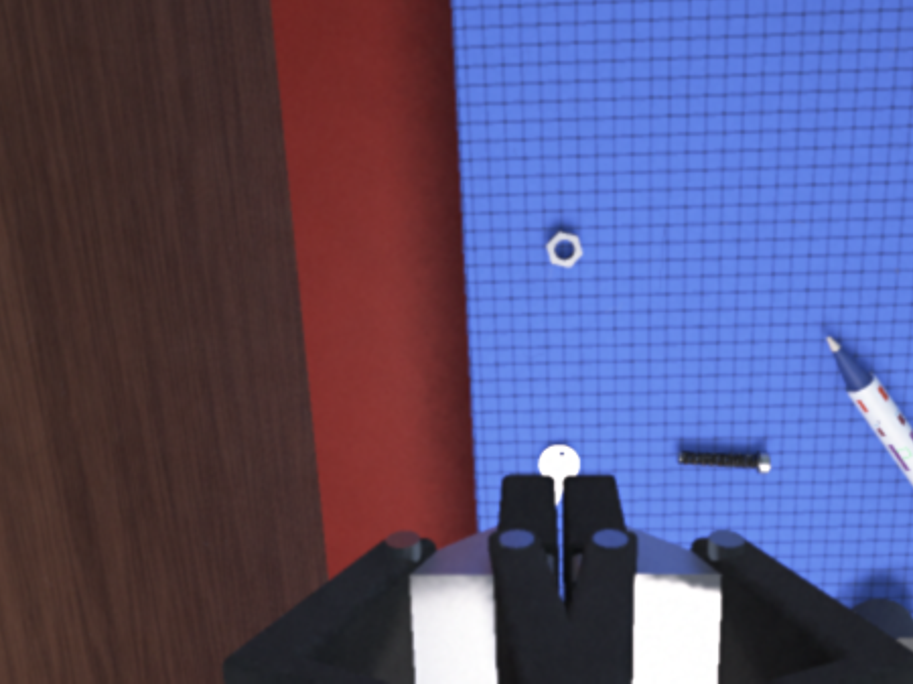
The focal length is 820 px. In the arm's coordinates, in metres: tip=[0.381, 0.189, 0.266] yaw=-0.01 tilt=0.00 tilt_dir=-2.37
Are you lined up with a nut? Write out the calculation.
Nut: at (573, 256)
Spot straight below the gripper: (544, 242)
Gap right in the picture ≈ 0.014 m
Gap up in the picture ≈ -0.007 m
Picture right, in the arm's axes = (cos(yaw), sin(yaw)) = (cos(-0.01), sin(-0.01)) = (1.000, -0.010)
Picture up, in the arm's axes = (-sin(yaw), cos(yaw)) = (0.010, 1.000)
Move = gap right × picture right + gap up × picture up = 0.014 × (1.000, -0.010) + (-0.007) × (0.010, 1.000) = (0.014, -0.007) m
Target = tip + move = (0.381, 0.189) + (0.014, -0.007) = (0.395, 0.182) m
Distance to move = √(0.014² + (-0.007)²) = 0.016 m
Lined up (within 0.02 m)? 0.016 < 0.02, so yes
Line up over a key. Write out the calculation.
Key: at (558, 463)
Spot straight below the gripper: (544, 242)
Gap right in the picture ≈ 0.005 m
Gap up in the picture ≈ -0.121 m
Picture right, in the arm's axes = (cos(yaw), sin(yaw)) = (cos(-0.01), sin(-0.01)) = (1.000, -0.010)
Picture up, in the arm's axes = (-sin(yaw), cos(yaw)) = (0.010, 1.000)
Move = gap right × picture right + gap up × picture up = 0.005 × (1.000, -0.010) + (-0.121) × (0.010, 1.000) = (0.004, -0.121) m
Target = tip + move = (0.381, 0.189) + (0.004, -0.121) = (0.385, 0.068) m
Distance to move = √(0.004² + (-0.121)²) = 0.121 m
Lined up before the move (within 0.02 m)? 0.121 ≥ 0.02, so no
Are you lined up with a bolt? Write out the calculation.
Bolt: at (727, 461)
Spot straight below the gripper: (544, 242)
Gap right in the picture ≈ 0.094 m
Gap up in the picture ≈ -0.118 m
Picture right, in the arm's axes = (cos(yaw), sin(yaw)) = (cos(-0.01), sin(-0.01)) = (1.000, -0.010)
Picture up, in the arm's axes = (-sin(yaw), cos(yaw)) = (0.010, 1.000)
Move = gap right × picture right + gap up × picture up = 0.094 × (1.000, -0.010) + (-0.118) × (0.010, 1.000) = (0.093, -0.119) m
Target = tip + move = (0.381, 0.189) + (0.093, -0.119) = (0.474, 0.070) m
Distance to move = √(0.093² + (-0.119)²) = 0.151 m
Lined up (within 0.02 m)? 0.151 ≥ 0.02, so no
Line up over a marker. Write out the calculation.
Marker: at (893, 429)
Spot straight below the gripper: (544, 242)
Gap right in the picture ≈ 0.176 m
Gap up in the picture ≈ -0.097 m
Picture right, in the arm's axes = (cos(yaw), sin(yaw)) = (cos(-0.01), sin(-0.01)) = (1.000, -0.010)
Picture up, in the arm's axes = (-sin(yaw), cos(yaw)) = (0.010, 1.000)
Move = gap right × picture right + gap up × picture up = 0.176 × (1.000, -0.010) + (-0.097) × (0.010, 1.000) = (0.175, -0.099) m
Target = tip + move = (0.381, 0.189) + (0.175, -0.099) = (0.556, 0.090) m
Distance to move = √(0.175² + (-0.099)²) = 0.201 m
Lined up before the move (within 0.02 m)? 0.201 ≥ 0.02, so no
